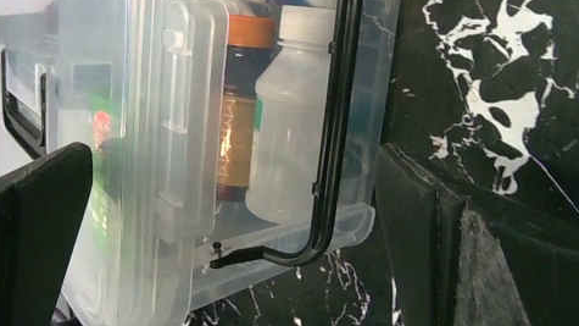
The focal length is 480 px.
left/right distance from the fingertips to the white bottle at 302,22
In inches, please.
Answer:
Right: 1.0 inches
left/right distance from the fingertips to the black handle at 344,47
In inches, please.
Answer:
Right: 1.5 inches
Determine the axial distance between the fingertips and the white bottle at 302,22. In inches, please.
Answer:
2.4 inches
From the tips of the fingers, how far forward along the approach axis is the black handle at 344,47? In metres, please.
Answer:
0.032 metres
